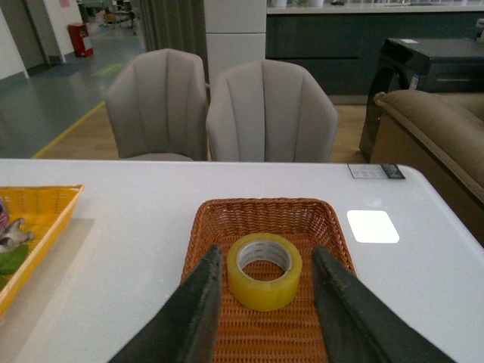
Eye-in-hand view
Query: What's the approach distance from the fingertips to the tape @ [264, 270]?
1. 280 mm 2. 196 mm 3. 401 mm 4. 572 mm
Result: 1.
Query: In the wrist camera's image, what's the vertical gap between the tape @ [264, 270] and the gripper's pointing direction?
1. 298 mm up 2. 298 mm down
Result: 2.
